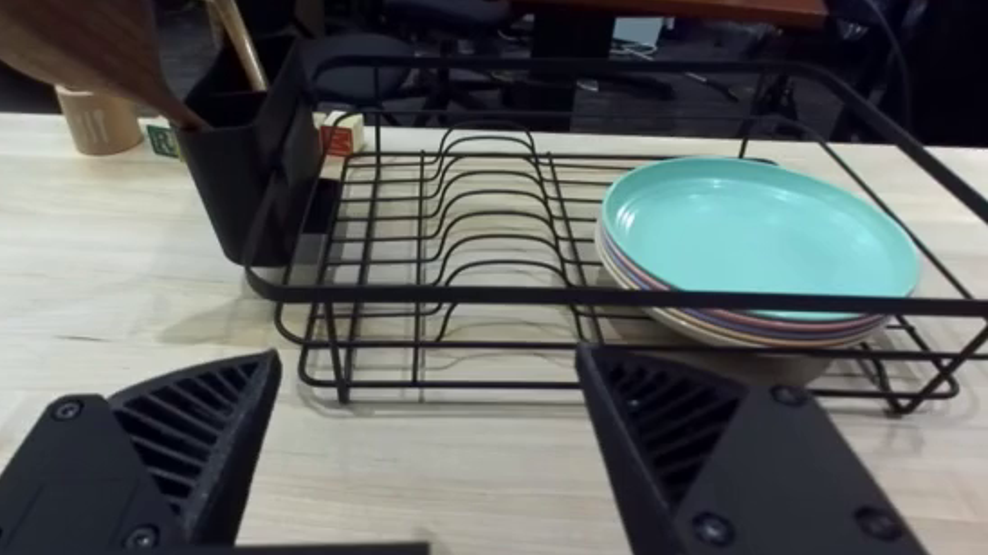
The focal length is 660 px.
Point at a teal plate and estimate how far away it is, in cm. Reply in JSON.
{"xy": [729, 224], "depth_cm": 43.5}
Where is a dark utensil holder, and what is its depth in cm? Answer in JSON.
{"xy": [253, 155], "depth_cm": 36.7}
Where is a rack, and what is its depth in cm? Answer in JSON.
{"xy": [444, 231], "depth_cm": 50.4}
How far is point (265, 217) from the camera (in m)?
0.362
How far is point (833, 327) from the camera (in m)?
0.335
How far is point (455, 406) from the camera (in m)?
0.373
